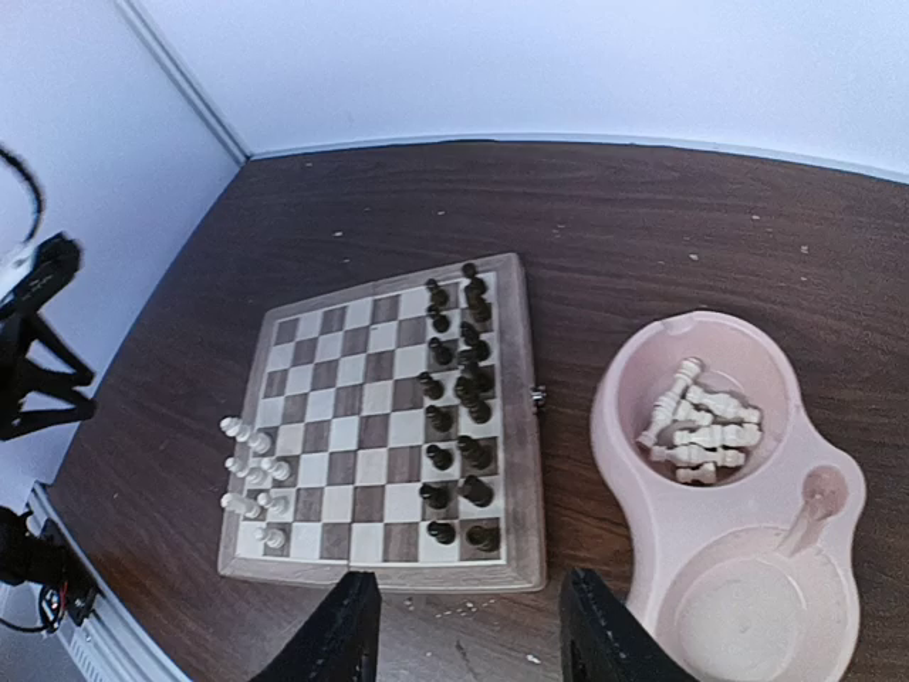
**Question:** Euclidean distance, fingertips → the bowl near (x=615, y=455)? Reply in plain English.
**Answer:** 227 mm away.

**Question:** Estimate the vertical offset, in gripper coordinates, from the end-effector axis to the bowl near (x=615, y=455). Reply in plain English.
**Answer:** You'd move 101 mm down.

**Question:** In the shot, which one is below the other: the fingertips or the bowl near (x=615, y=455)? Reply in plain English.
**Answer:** In the shot, the fingertips are below the bowl near (x=615, y=455).

